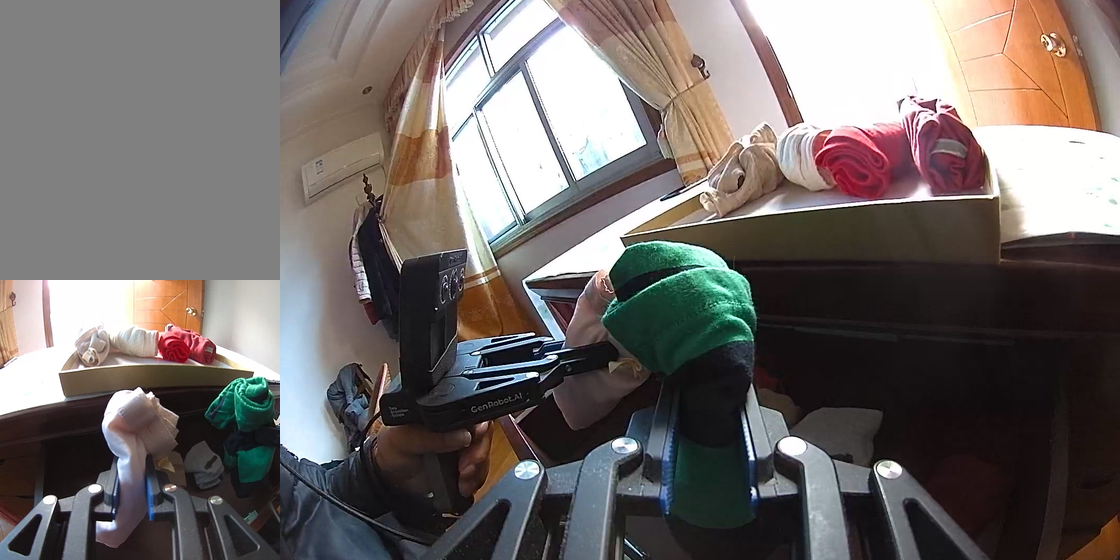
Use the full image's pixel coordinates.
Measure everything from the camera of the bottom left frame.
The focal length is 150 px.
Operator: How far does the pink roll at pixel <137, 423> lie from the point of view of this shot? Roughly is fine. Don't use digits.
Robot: One hundred three millimetres
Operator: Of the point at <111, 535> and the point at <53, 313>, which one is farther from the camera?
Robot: The point at <53, 313>
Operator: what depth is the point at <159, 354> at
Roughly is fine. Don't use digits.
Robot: Three hundred fifty-three millimetres
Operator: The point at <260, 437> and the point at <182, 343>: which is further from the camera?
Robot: The point at <182, 343>
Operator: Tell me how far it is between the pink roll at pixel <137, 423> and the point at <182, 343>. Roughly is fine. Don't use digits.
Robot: Two hundred seventy-seven millimetres
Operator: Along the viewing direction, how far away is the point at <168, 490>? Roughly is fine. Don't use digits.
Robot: Seventy-six millimetres
